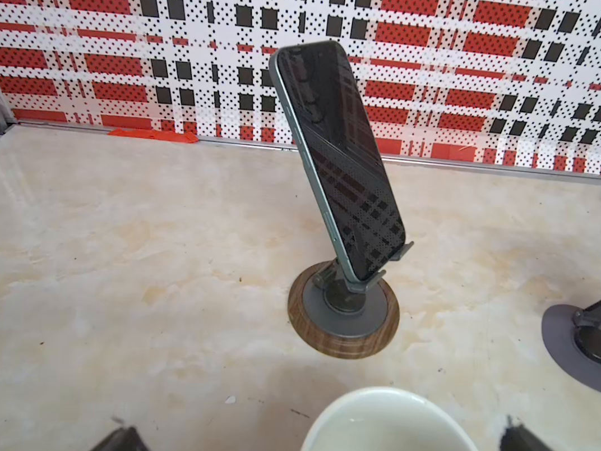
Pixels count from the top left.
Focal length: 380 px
Prompt: In the picture, would the round wood-rimmed stand @ (346, 323) be moved right or left to get to the grey oval stand @ (593, 349)?
Response: right

Prompt: right or left: where does the grey oval stand @ (593, 349) have to go to get to the phone?
Response: left

Prompt: Toward the phone, does the round wood-rimmed stand @ (346, 323) need to move up or down in the image?
Response: up

Prompt: Will the fingertips go beyond the grey oval stand @ (593, 349) if the gripper is pushed forward 9.4 cm? Return a boolean.
Response: false

